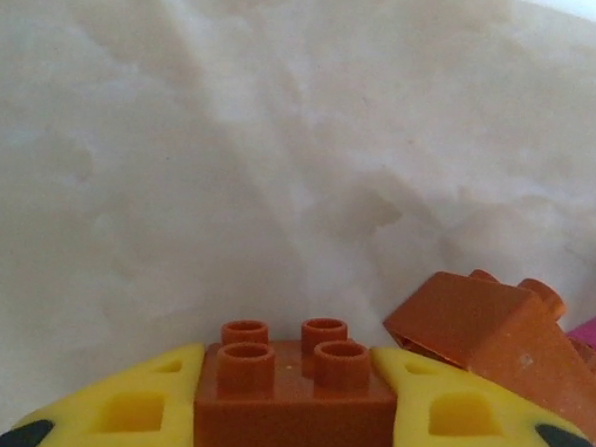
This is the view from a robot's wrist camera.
Verify: the orange-brown brick at x=295, y=406 has smaller depth from the camera than the spot at x=146, y=220. Write 1 for yes and 0 for no.
=> 1
What's the camera depth reading for the spot at x=492, y=398?
=> 0.072 m
how far away is the orange-brown brick at x=295, y=406 from the spot at x=308, y=121
=> 0.061 m
Along the viewing direction, how far away is the spot at x=308, y=121?
=> 0.104 m
Can you tell how far the spot at x=307, y=16 is from the camera?
=> 0.103 m
Work out how far the spot at x=497, y=355 is from the camera's viewpoint.
=> 0.081 m
Distance of the spot at x=486, y=59 relative to the spot at x=176, y=240?
=> 0.088 m
How far is it from the spot at x=492, y=398 over to the spot at x=497, y=355?
=> 0.011 m
